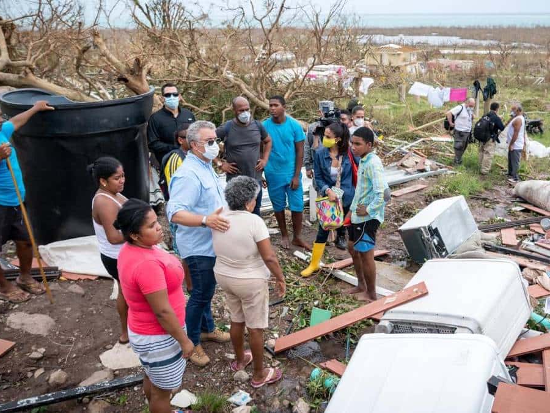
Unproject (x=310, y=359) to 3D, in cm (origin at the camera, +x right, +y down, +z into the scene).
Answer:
(30, 129, 395)

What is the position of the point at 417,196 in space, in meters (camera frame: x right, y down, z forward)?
(2.55, -0.19, 8.26)

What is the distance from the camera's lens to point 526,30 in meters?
73.0

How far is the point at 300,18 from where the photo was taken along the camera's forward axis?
9.76 metres

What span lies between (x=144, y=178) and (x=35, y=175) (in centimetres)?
110

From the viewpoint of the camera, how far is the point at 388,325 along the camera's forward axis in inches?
131

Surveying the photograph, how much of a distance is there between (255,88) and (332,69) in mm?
3387

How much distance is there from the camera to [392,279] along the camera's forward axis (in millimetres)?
5318

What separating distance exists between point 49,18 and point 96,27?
4.83 feet

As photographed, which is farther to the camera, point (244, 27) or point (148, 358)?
point (244, 27)

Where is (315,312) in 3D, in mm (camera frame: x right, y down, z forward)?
(391, 1015, 4464)

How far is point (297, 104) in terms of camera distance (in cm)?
1080

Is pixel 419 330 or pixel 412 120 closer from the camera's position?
pixel 419 330

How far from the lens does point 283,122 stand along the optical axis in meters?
5.62

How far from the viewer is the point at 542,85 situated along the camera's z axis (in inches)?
869

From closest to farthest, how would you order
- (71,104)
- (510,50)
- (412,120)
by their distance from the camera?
1. (71,104)
2. (412,120)
3. (510,50)

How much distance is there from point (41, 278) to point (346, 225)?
3118 mm

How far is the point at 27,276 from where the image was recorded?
474 cm

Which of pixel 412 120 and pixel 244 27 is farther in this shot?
pixel 412 120

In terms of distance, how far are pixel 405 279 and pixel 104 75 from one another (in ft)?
26.3

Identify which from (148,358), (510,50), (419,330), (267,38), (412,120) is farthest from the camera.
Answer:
(510,50)

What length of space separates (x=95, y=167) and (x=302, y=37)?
9644 mm

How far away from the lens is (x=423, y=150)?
35.7ft
